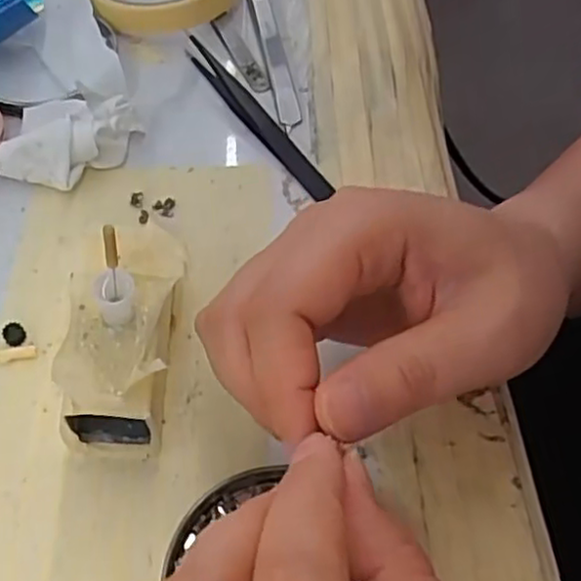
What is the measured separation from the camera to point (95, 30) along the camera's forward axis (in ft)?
1.205

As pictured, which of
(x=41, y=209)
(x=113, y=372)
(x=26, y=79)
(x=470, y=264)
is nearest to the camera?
(x=470, y=264)

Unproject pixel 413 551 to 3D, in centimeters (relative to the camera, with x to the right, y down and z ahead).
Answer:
(2.6, 5.6, 15.7)

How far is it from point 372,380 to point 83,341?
0.106m

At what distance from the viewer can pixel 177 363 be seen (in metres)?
0.269

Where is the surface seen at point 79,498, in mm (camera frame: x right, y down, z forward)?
(-74, 73, 236)

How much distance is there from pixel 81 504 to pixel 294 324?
4.46 inches

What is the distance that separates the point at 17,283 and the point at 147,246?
0.070 meters

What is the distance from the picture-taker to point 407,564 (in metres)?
0.154

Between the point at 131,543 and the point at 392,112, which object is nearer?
the point at 131,543

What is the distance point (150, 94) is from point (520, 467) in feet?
0.786

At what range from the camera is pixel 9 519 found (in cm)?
23.0

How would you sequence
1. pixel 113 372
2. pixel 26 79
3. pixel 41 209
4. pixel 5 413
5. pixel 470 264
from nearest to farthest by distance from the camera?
pixel 470 264
pixel 113 372
pixel 5 413
pixel 41 209
pixel 26 79

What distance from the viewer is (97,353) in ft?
0.757

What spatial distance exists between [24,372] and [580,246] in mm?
207

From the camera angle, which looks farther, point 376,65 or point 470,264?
point 376,65

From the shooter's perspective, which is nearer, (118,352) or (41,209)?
(118,352)

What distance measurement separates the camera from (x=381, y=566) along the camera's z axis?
15.3 centimetres

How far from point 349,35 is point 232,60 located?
62mm

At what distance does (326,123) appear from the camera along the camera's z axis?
34.3cm

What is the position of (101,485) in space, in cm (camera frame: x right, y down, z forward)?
(-6.7, 6.9, 23.9)

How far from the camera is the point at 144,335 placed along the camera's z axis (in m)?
0.233

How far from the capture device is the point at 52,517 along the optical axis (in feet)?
0.760
